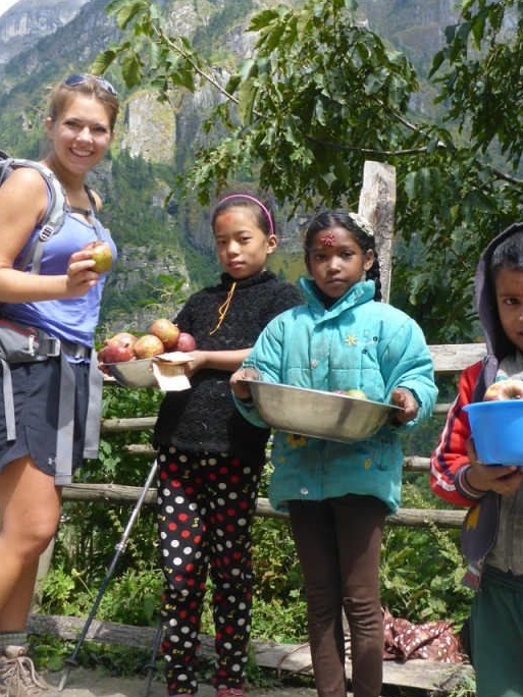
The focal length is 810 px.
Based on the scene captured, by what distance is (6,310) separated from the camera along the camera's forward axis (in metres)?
2.85

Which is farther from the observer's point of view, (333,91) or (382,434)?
(333,91)

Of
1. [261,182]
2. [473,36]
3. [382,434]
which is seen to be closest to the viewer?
[382,434]

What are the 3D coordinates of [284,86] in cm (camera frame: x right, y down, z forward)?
(13, -149, 452)

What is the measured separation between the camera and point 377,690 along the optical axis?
8.62 feet

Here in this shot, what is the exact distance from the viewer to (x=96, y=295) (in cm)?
302

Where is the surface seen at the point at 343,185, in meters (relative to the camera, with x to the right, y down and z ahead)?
(0.47, -0.93, 4.59)

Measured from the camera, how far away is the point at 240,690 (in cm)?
303

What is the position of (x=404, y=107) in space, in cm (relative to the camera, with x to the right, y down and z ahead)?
(84, -142, 465)

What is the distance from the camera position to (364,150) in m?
4.53

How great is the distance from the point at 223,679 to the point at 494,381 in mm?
1751

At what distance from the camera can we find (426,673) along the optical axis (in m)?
3.23

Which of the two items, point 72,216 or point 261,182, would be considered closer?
point 72,216

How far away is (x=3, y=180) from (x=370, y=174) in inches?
61.3

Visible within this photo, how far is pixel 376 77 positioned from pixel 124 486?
8.49 ft

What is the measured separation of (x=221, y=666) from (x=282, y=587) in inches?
41.7

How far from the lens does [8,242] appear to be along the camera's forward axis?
2.69m

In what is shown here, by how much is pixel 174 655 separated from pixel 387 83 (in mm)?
3201

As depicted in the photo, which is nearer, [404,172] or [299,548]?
[299,548]

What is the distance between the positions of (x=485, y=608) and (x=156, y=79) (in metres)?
3.12

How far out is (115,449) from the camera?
4.22 meters

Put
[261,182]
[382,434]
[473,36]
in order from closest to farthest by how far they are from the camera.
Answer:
[382,434] → [473,36] → [261,182]

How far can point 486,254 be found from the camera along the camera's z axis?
1962 millimetres
